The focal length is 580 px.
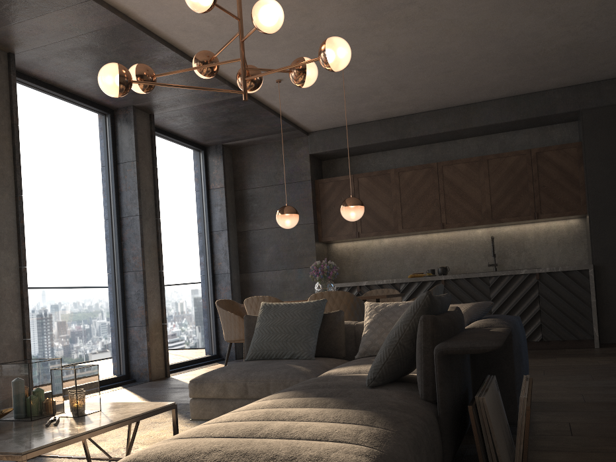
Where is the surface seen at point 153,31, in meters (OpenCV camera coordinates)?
(-1.27, -1.63, 4.98)

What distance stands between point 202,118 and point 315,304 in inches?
149

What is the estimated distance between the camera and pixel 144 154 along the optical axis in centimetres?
666

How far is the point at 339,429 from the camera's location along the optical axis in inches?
69.6

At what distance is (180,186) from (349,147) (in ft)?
7.55

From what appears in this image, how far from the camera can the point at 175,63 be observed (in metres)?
5.51

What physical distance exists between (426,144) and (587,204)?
2232 millimetres

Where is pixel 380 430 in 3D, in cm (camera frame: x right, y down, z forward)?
(23, 63, 181)

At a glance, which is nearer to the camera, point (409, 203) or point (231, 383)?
point (231, 383)

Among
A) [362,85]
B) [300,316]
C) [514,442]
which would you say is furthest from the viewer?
[362,85]

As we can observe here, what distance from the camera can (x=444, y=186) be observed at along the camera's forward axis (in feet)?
24.8

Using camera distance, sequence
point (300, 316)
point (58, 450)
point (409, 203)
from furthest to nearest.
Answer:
point (409, 203) → point (300, 316) → point (58, 450)

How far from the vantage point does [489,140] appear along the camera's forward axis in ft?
25.4

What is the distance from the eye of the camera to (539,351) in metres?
6.56

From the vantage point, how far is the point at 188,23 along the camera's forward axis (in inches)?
192

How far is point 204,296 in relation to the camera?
26.1 feet

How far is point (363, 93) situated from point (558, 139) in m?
2.62

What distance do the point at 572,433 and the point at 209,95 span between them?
4.89m

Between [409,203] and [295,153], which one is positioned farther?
[295,153]

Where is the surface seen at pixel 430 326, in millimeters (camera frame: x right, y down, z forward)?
(494, 385, 2327)

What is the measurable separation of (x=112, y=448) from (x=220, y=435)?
5.51ft

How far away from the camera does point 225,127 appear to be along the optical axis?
7.54 metres

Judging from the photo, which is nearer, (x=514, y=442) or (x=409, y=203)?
(x=514, y=442)
